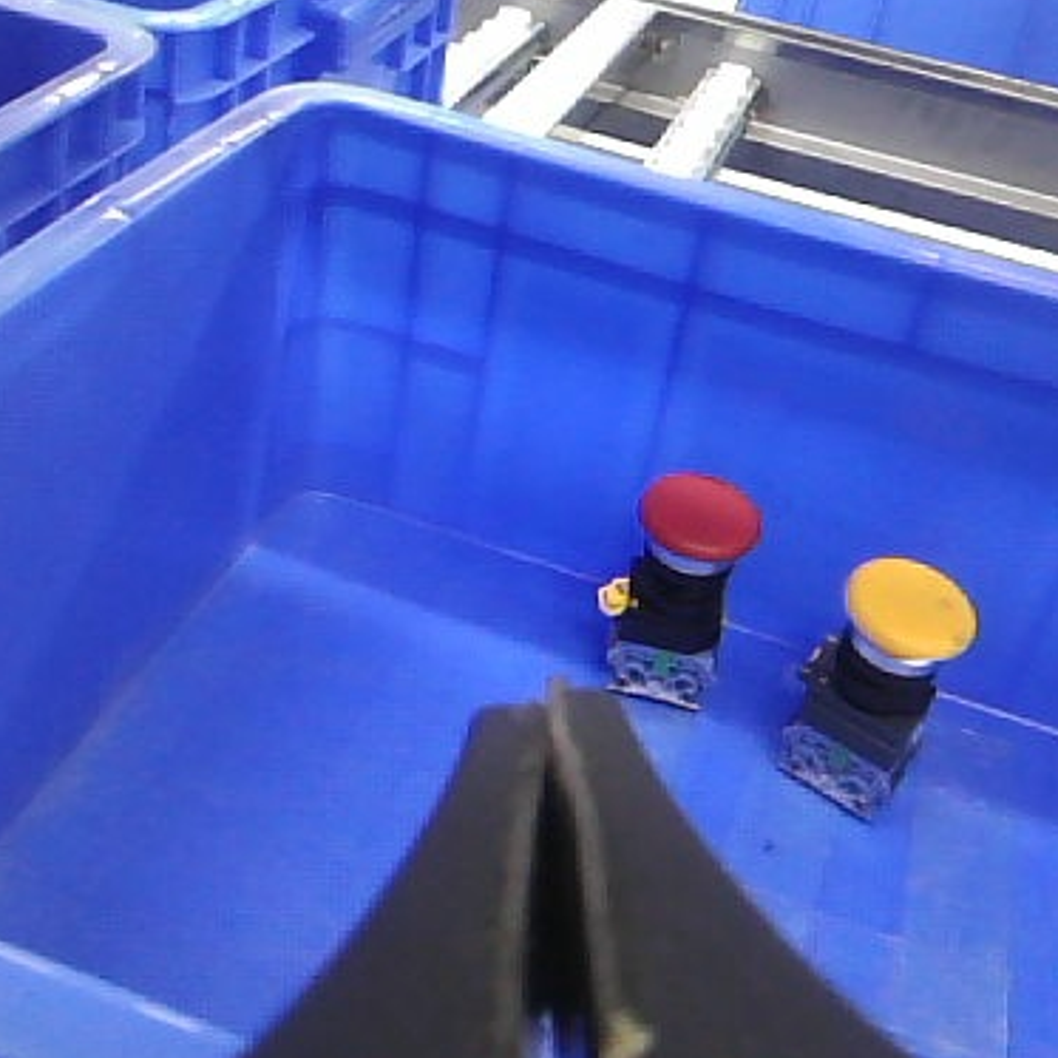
[request] Check whether the red button seen at 690,511 measures more than 26 millimeters from side to side.
[reply] yes
[request] how wide the yellow button seen at 906,602 is (mm)? Roughly is fine.
[reply] About 37 millimeters, judging by the image.
